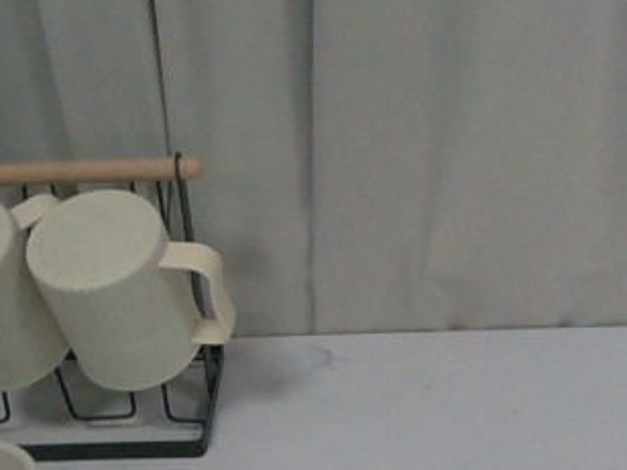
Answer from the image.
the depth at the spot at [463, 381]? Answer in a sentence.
The camera is separated from the spot at [463, 381] by 59 centimeters.
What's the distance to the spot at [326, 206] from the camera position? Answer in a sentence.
From the viewpoint of this photo, the spot at [326, 206] is 58 centimeters away.
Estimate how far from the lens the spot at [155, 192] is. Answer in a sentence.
The spot at [155, 192] is at a depth of 52 centimeters.
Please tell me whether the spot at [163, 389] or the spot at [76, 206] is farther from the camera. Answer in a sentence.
Of the spot at [163, 389] and the spot at [76, 206], the one sitting further away is the spot at [163, 389].
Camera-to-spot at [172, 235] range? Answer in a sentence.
From where the picture was taken, the spot at [172, 235] is about 56 centimeters away.
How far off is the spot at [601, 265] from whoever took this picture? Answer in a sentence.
The spot at [601, 265] sits 62 centimeters from the camera.
